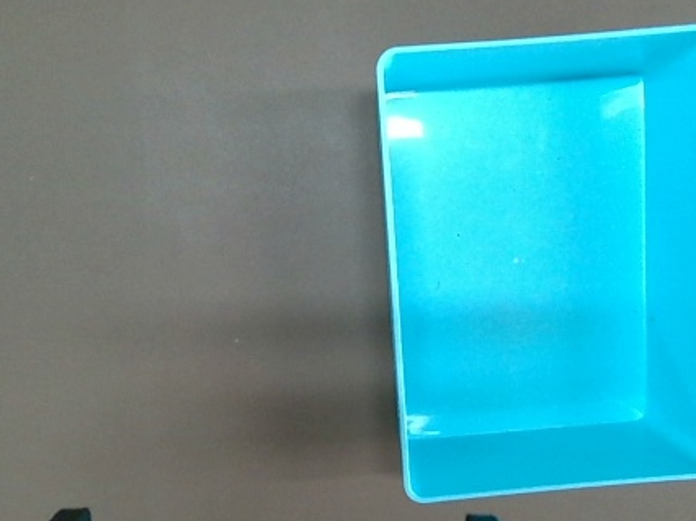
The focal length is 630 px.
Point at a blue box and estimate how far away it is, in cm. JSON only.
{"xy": [559, 165], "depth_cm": 52.9}
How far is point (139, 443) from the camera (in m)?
0.558
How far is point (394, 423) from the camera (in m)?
0.559
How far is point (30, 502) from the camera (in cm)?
56.4
